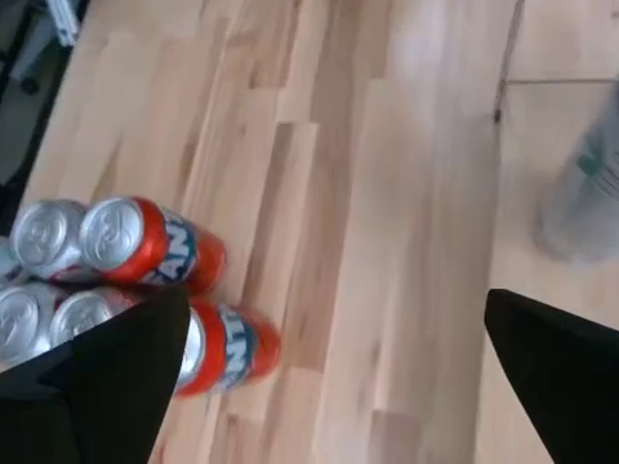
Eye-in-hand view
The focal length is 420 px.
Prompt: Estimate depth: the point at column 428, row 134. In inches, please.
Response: 14.9 inches

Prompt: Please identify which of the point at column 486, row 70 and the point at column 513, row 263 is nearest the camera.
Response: the point at column 513, row 263

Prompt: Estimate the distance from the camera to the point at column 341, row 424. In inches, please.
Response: 13.1 inches

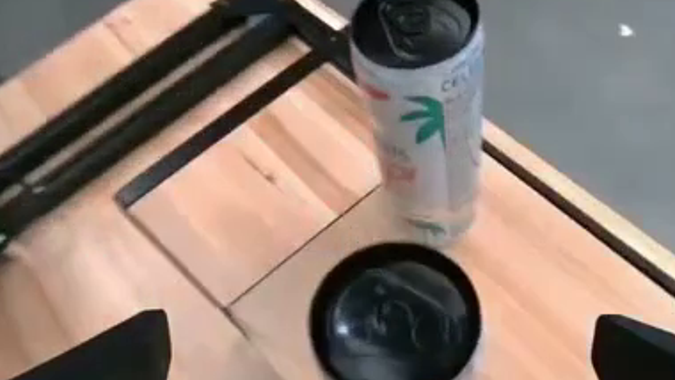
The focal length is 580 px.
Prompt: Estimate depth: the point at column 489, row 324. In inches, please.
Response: 12.9 inches

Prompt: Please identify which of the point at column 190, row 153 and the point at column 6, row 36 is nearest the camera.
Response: the point at column 190, row 153

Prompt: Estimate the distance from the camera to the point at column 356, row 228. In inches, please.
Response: 15.1 inches

